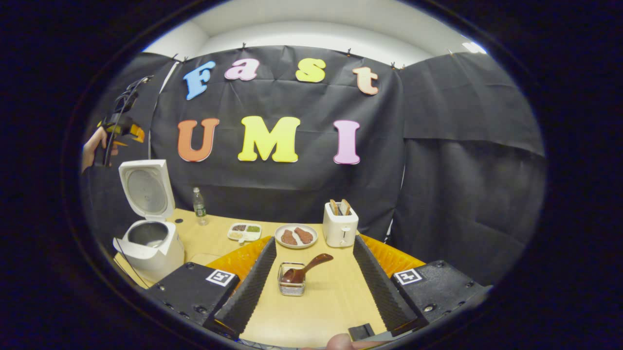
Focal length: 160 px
<question>Taking depth into account, what's the distance between the surface at (210,246) and the surface at (209,158)? Answer in a sentence.</question>
<answer>The actual distance between the surface at (210,246) and the surface at (209,158) is close to 579 mm.</answer>
<question>Taking depth into account, what's the distance between the surface at (188,236) and the surface at (212,104)? Answer in a sentence.</question>
<answer>The actual distance between the surface at (188,236) and the surface at (212,104) is close to 870 mm.</answer>
<question>Taking depth into account, what's the distance between the surface at (297,206) and the surface at (270,118)? Answer in a sentence.</question>
<answer>The actual distance between the surface at (297,206) and the surface at (270,118) is close to 623 mm.</answer>
